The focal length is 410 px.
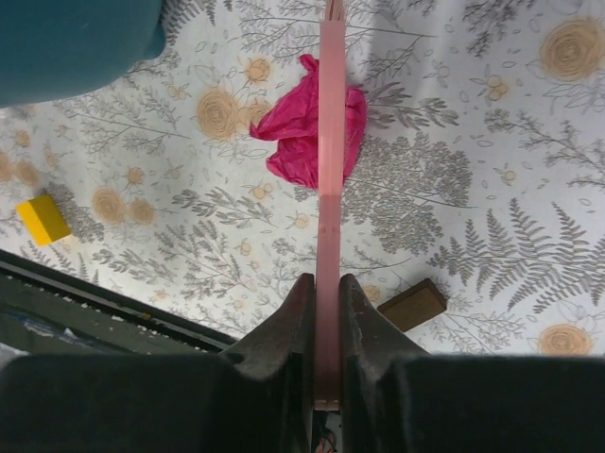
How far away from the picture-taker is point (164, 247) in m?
0.446

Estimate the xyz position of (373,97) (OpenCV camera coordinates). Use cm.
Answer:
(5.7, -10.2, 32.1)

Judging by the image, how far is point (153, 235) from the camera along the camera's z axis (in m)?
0.444

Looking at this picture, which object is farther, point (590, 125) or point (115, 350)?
point (115, 350)

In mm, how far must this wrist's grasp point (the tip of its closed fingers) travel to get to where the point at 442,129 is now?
214

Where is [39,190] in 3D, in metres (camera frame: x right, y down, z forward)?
(-0.293, -0.041, 0.474)

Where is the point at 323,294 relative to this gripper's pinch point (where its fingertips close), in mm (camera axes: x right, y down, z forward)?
(-3, 0, -28)

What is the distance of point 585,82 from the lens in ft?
0.885

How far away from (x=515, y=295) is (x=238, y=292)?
268 mm

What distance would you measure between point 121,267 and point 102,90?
7.59 inches

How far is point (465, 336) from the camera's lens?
0.367 meters

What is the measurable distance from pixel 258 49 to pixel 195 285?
25.0 cm

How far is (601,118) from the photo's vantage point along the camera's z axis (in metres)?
0.274

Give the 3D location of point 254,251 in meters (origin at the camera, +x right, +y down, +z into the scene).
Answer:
(-0.047, 0.025, 0.409)

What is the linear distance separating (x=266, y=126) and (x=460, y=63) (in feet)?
0.500

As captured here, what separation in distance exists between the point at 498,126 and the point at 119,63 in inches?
11.65

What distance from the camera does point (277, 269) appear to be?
16.07 inches

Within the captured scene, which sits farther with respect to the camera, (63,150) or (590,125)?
(63,150)

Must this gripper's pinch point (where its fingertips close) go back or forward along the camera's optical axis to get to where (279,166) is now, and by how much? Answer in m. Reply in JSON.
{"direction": "forward", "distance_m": 0.178}

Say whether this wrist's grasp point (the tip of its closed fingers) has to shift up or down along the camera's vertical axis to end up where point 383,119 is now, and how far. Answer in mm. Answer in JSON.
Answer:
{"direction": "up", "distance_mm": 106}

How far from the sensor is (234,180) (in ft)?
1.275

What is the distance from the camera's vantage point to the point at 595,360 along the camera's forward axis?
32mm

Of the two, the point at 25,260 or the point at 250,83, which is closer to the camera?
the point at 250,83

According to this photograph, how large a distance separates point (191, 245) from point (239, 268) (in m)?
0.057

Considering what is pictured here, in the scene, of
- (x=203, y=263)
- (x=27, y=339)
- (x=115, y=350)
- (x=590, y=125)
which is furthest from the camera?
(x=27, y=339)

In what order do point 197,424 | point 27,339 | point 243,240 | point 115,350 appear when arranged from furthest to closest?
point 27,339, point 115,350, point 243,240, point 197,424

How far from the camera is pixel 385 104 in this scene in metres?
0.320
